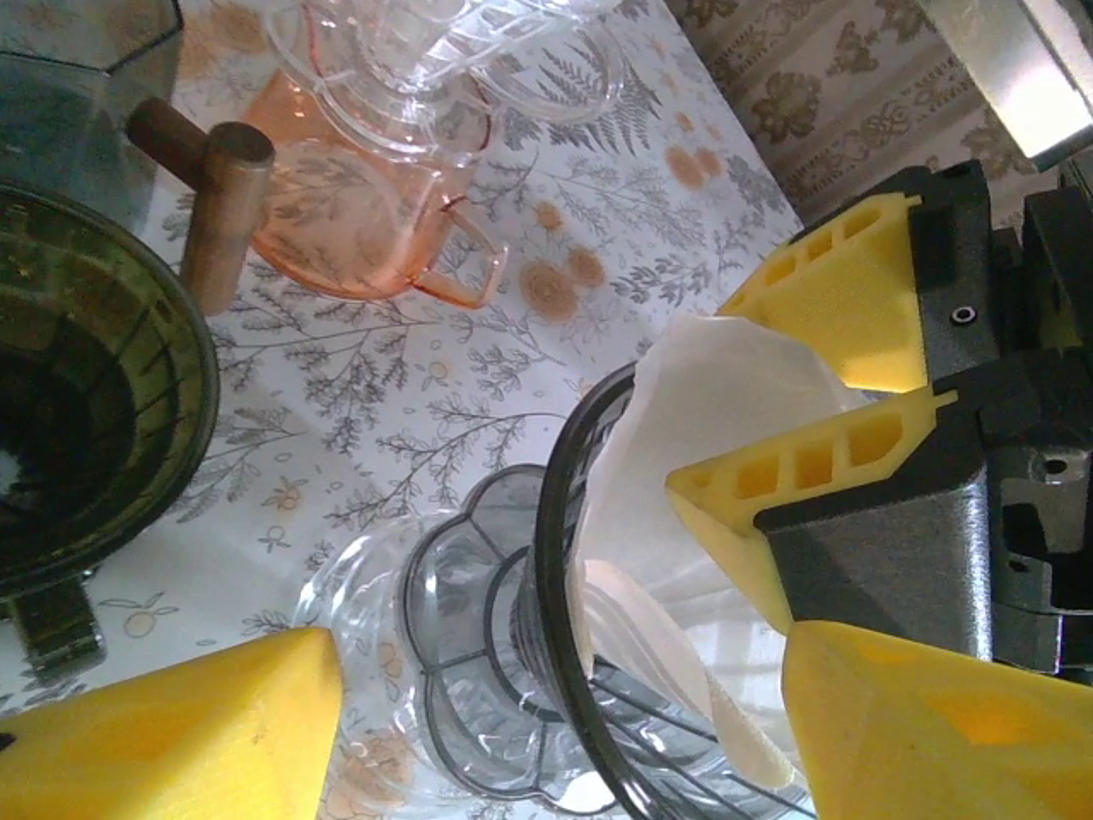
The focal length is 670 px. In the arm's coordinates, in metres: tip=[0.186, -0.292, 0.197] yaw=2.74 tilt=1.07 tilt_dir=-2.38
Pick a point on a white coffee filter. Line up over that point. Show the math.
White coffee filter: at (683, 445)
Spot straight below the gripper: (251, 719)
Offset right in the image ~ 0.048 m
Offset up in the image ~ 0.052 m
Image right, in the arm's axes = (cos(yaw), sin(yaw)) = (cos(2.74), sin(2.74)) = (-0.920, 0.391)
Image up, in the arm's axes = (-sin(yaw), cos(yaw)) = (-0.391, -0.920)
Move = offset right * image right + offset up * image up = 0.048 * (-0.920, 0.391) + 0.052 * (-0.391, -0.920) = (-0.064, -0.029) m
New position = tip + move = (0.186, -0.292) + (-0.064, -0.029) = (0.122, -0.321) m
Distance to move = sqrt((-0.064)**2 + (-0.029)**2) = 0.070 m
Lined up already (within 0.02 m)? 0.070 >= 0.02, so no
